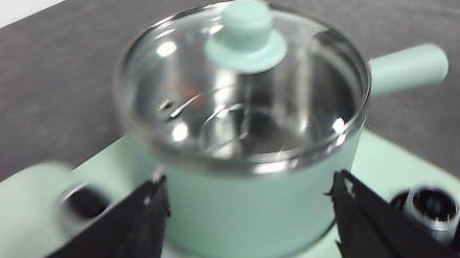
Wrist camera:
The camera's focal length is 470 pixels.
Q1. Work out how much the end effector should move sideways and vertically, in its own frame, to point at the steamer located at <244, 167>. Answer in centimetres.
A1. left by 0.5 centimeters; down by 5.7 centimeters

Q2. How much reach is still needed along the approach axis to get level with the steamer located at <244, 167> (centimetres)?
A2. approximately 10.2 centimeters

